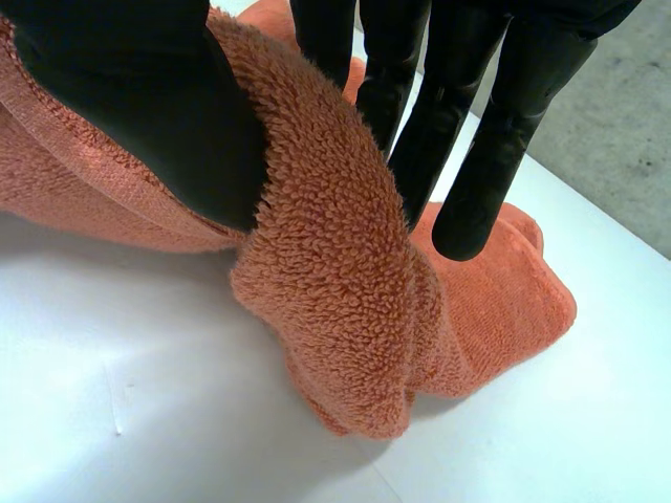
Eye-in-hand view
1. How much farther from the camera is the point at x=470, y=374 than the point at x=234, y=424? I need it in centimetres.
Behind the point at x=234, y=424, at a greater camera distance, sits the point at x=470, y=374, by 5 cm.
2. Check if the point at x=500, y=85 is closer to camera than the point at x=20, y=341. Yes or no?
Yes
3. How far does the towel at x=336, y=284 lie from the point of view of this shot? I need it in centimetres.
The towel at x=336, y=284 has a depth from the camera of 10 cm.
